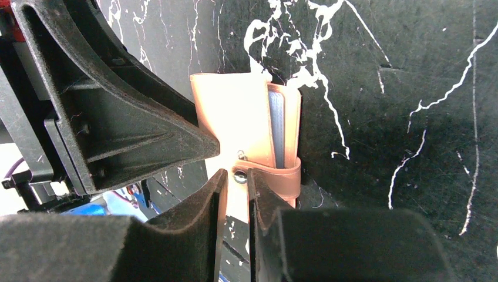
Prompt: From the tips of the fingers, how far forward along the approach axis is the tan cover located at (231, 95)?
Response: I'd say 3.4 cm.

Prompt: By how much, and which way, is the tan cover located at (231, 95) off to the side of the gripper?
Response: For the tan cover located at (231, 95): 0.2 cm to the left.

